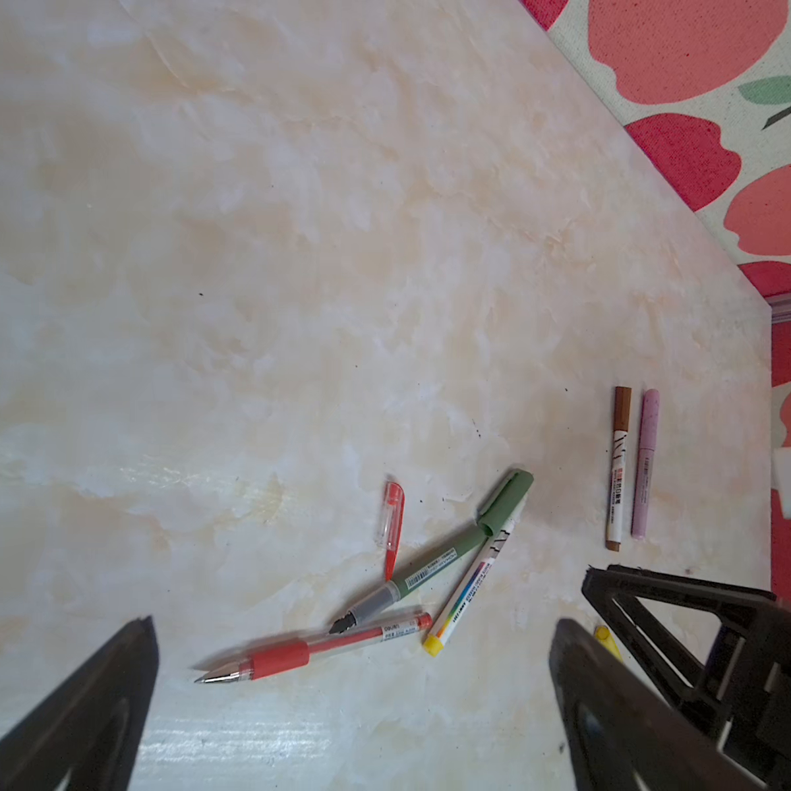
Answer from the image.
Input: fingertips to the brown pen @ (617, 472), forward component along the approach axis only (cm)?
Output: 26
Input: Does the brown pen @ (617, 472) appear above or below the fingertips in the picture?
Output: above
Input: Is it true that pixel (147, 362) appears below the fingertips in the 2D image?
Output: no
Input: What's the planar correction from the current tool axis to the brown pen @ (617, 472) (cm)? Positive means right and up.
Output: 24, -16
